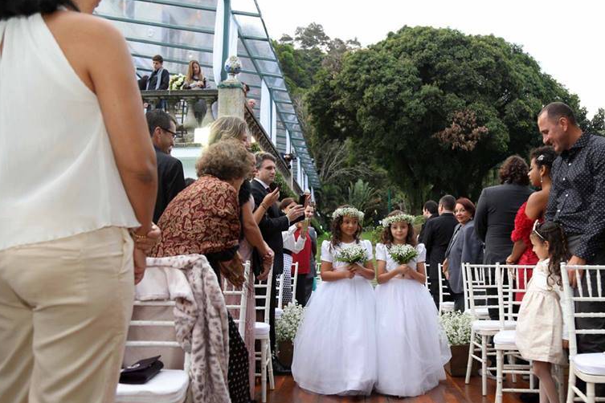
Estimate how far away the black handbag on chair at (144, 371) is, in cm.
240.2
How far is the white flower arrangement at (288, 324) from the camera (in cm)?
579.3
